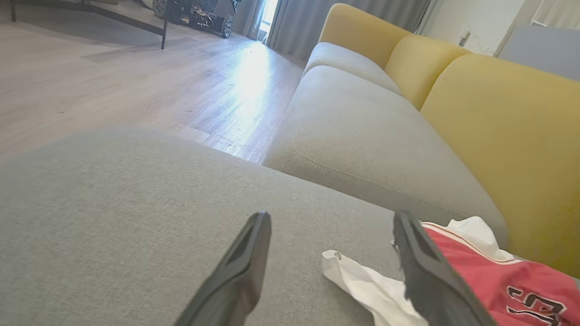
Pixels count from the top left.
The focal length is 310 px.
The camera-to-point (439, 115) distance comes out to 1309mm.
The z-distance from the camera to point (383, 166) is 635mm.
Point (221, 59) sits 2417mm from the camera.
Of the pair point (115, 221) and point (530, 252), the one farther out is point (530, 252).
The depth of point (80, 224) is 261mm.
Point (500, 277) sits 299mm from the camera.
